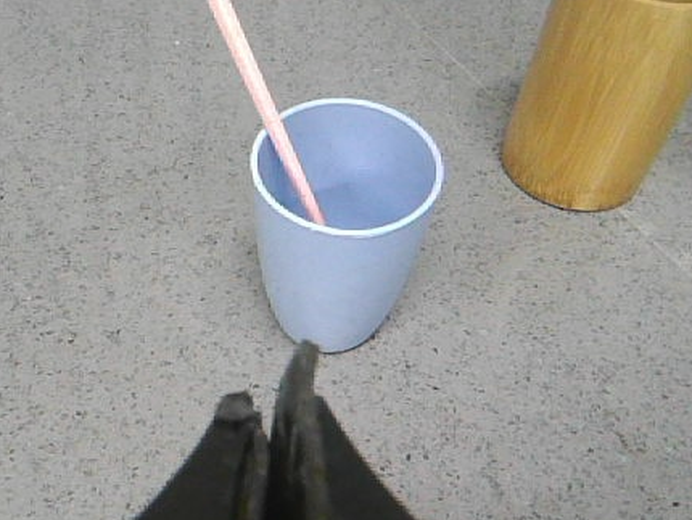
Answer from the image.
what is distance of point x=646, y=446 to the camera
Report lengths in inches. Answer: 14.6 in
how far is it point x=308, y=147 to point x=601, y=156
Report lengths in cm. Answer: 16.8 cm
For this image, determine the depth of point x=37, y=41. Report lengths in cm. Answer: 52.2 cm
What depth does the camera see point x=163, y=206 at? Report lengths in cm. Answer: 43.8 cm
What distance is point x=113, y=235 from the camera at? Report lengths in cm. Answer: 42.2 cm
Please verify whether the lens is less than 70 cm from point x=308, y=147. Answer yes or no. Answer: Yes
